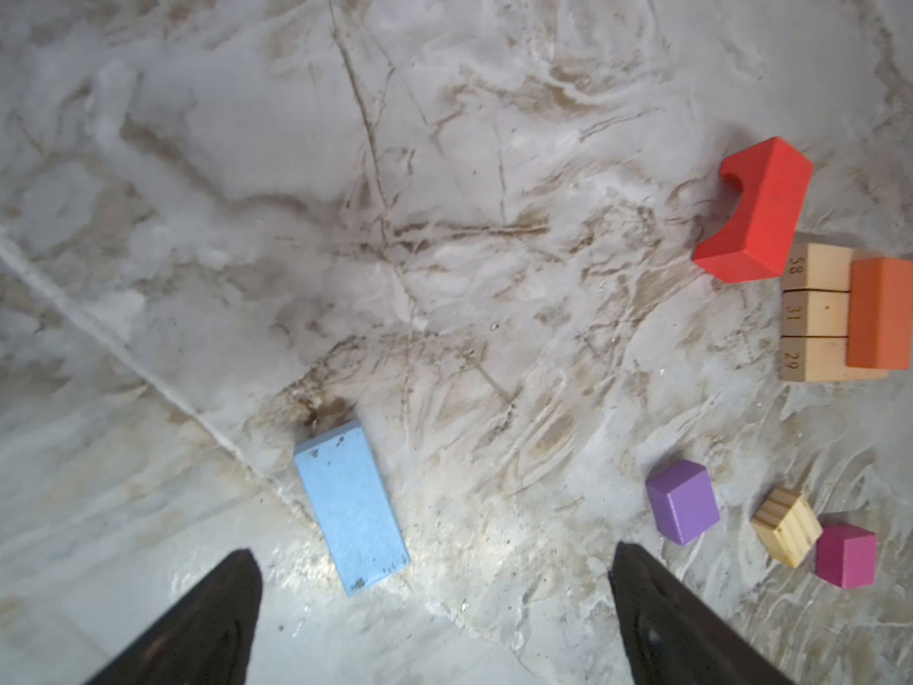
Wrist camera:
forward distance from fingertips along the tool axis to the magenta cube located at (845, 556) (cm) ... 10.5
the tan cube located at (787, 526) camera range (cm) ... 23.7
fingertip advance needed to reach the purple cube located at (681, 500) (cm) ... 9.3
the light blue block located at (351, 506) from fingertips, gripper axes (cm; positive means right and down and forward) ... -3.4, 4.2, 5.9
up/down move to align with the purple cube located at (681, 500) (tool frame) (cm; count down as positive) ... 7.7
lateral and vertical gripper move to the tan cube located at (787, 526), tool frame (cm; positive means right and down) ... 20.4, 10.8
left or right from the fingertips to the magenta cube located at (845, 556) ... right
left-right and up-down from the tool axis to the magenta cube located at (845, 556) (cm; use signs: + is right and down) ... 25.4, 13.5
